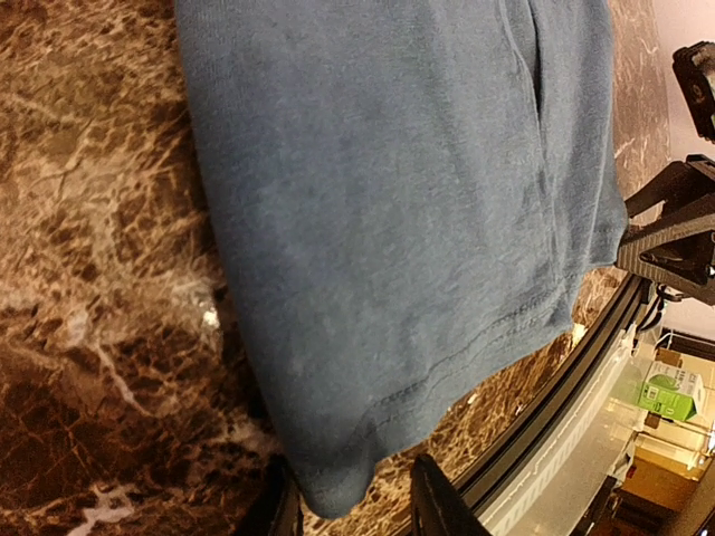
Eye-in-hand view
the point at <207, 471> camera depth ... 7.9 centimeters
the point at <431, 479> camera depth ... 7.6 centimeters
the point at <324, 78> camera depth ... 7.5 centimeters
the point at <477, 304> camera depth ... 11.7 centimeters
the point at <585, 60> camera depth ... 15.0 centimeters
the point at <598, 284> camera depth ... 22.2 centimeters
